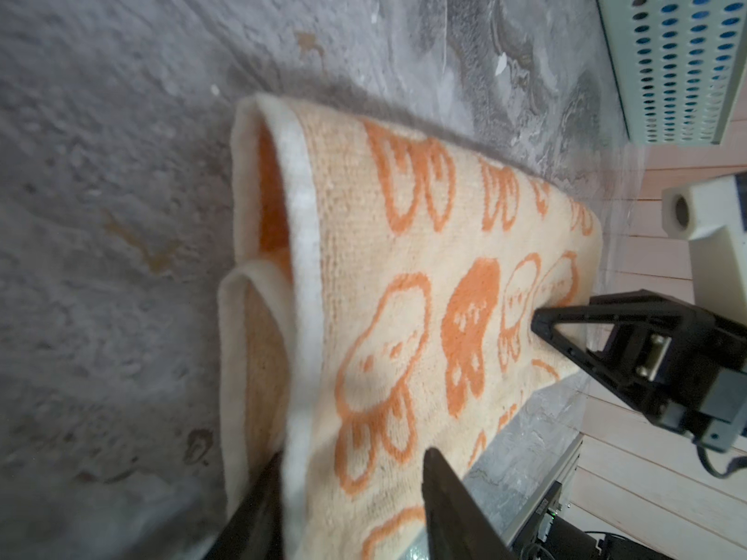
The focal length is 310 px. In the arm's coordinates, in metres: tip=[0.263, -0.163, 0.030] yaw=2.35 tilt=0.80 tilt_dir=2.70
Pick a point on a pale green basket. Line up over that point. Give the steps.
Pale green basket: at (680, 47)
Where the gripper would land: (344, 463)
Gap right in the image ~ 0.312 m
Gap up in the image ~ 0.188 m
Image right, in the arm's axes = (cos(yaw), sin(yaw)) = (cos(2.35), sin(2.35)) = (-0.703, 0.711)
Image up, in the arm's axes = (-sin(yaw), cos(yaw)) = (-0.711, -0.703)
Move = gap right * image right + gap up * image up = 0.312 * (-0.703, 0.711) + 0.188 * (-0.711, -0.703) = (-0.353, 0.090) m
Goal = tip + move = (0.263, -0.163) + (-0.353, 0.090) = (-0.090, -0.073) m
Length of the move = sqrt((-0.353)**2 + 0.090**2) = 0.364 m
Lined up to begin with (within 0.02 m)? 0.364 >= 0.02, so no
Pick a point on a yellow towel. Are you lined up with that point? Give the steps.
Yellow towel: at (403, 248)
Where the gripper would land: (344, 463)
Gap right in the image ~ 0.019 m
Gap up in the image ~ 0.061 m
Image right, in the arm's axes = (cos(yaw), sin(yaw)) = (cos(2.35), sin(2.35)) = (-0.703, 0.711)
Image up, in the arm's axes = (-sin(yaw), cos(yaw)) = (-0.711, -0.703)
Move = gap right * image right + gap up * image up = 0.019 * (-0.703, 0.711) + 0.061 * (-0.711, -0.703) = (-0.057, -0.029) m
Goal = tip + move = (0.263, -0.163) + (-0.057, -0.029) = (0.206, -0.192) m
Length of the move = sqrt((-0.057)**2 + (-0.029)**2) = 0.064 m
Lined up (within 0.02 m)? 0.064 >= 0.02, so no
